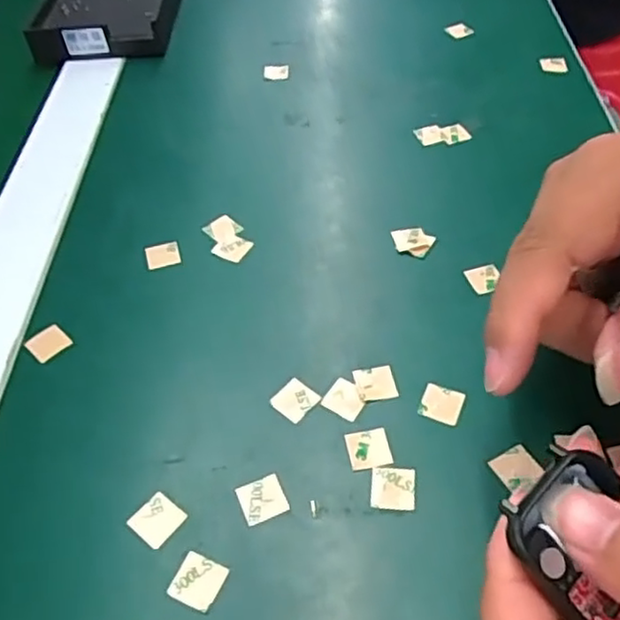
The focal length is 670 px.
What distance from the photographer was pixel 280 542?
0.765 feet

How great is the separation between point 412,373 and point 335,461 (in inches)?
1.95

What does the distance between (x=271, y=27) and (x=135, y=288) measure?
0.806 ft

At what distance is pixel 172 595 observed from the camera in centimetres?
22.3

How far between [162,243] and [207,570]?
162 millimetres

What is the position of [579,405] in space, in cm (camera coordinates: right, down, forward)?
(10.1, 3.6, 25.2)

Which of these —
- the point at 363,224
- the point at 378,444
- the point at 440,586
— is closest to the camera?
the point at 440,586

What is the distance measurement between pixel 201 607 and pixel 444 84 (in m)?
0.321

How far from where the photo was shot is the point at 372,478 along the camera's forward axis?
246 mm

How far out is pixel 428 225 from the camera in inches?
12.95

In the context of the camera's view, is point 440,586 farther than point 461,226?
No

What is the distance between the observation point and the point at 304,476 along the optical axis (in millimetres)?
248

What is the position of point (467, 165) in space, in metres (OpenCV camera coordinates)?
(0.085, -0.078, 0.360)

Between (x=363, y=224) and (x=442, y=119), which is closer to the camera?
(x=363, y=224)

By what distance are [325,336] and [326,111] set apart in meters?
0.169

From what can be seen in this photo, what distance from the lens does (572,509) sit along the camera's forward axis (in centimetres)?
17.4

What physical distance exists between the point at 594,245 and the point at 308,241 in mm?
155

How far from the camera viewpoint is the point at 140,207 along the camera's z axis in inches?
13.63

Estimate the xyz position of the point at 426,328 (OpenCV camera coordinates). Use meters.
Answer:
(0.050, 0.008, 0.289)

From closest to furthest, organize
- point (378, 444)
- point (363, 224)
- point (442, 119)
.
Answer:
point (378, 444)
point (363, 224)
point (442, 119)

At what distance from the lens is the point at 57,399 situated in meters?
0.275

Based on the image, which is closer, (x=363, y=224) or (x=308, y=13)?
(x=363, y=224)

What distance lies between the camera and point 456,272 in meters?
0.308
